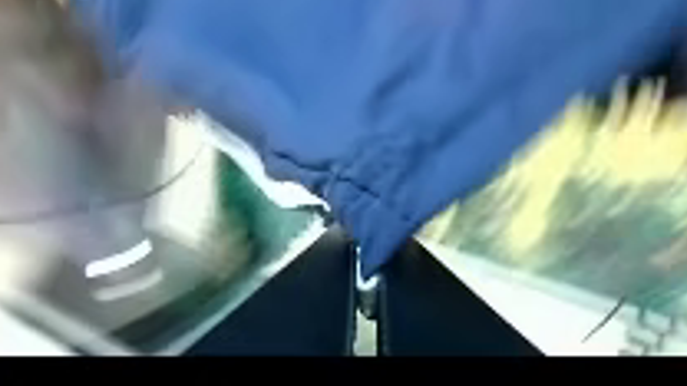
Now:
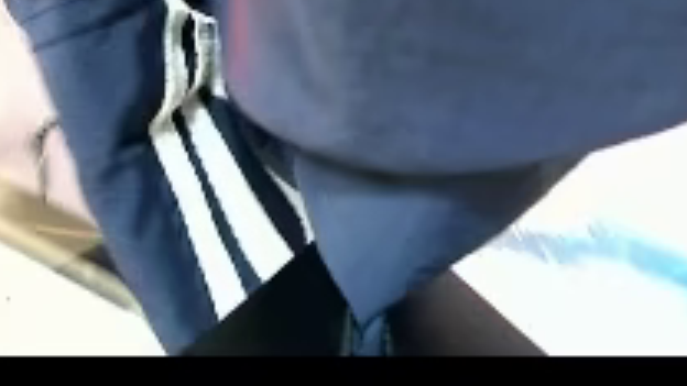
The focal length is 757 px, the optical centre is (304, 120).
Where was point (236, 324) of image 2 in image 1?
on the gripper
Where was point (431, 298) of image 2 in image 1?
on the gripper
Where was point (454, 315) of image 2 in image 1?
on the gripper
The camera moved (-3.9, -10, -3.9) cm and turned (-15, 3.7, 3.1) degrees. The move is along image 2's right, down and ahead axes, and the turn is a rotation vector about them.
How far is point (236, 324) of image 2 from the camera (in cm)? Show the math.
In image 1: it moves with the camera, so can't triangulate
Depth ≈ 11.1 cm
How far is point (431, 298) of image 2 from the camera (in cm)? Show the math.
In image 1: it moves with the camera, so can't triangulate
Depth ≈ 12.0 cm
